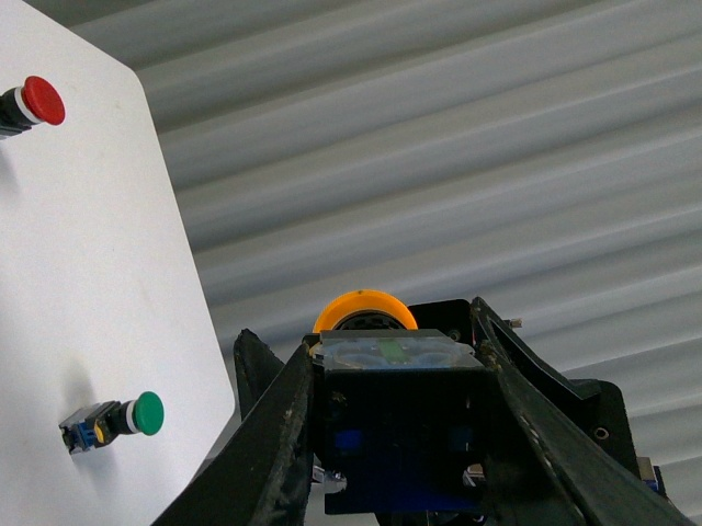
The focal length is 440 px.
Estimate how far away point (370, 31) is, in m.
0.823
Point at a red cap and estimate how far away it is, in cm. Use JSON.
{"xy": [42, 99], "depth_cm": 33.4}
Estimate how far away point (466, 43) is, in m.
0.834
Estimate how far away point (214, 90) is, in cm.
82.5
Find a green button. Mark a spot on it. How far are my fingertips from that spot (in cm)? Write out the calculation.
Where the fingertips would meet: pixel (389, 361), depth ≈ 10.2 cm
Green button: pixel (149, 406), depth ≈ 37.7 cm
Ahead = object depth - fingertip depth = 37.7 - 10.2 = 27.5 cm
Right of the fingertips ≈ -18.3 cm
Down from the fingertips ≈ 9.7 cm
Straight-line distance = sqrt(ahead^2 + right^2 + down^2) = sqrt(27.5^2 + (-18.3)^2 + 9.7^2) = 34.4 cm
